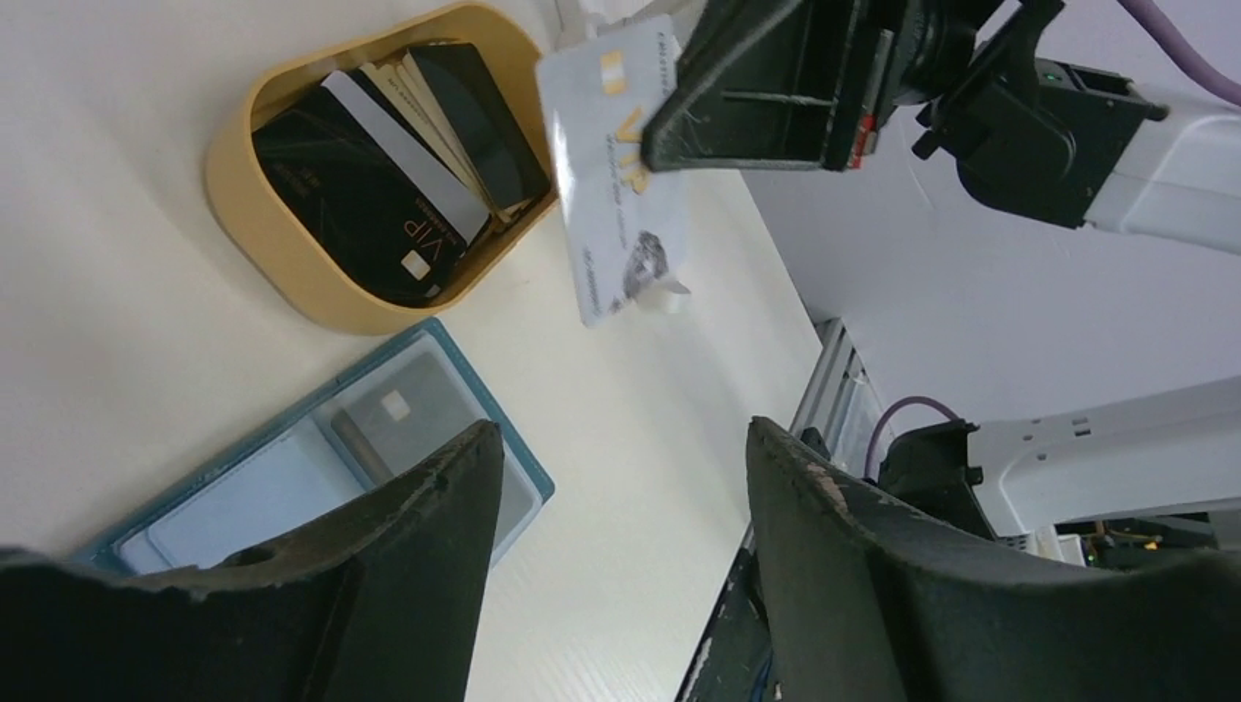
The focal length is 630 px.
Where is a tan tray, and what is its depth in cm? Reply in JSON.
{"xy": [256, 218], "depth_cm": 21.1}
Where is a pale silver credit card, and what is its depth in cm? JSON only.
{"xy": [605, 79], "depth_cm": 17.9}
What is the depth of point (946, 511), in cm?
41.2
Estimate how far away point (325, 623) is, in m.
0.061
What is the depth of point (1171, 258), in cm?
57.9
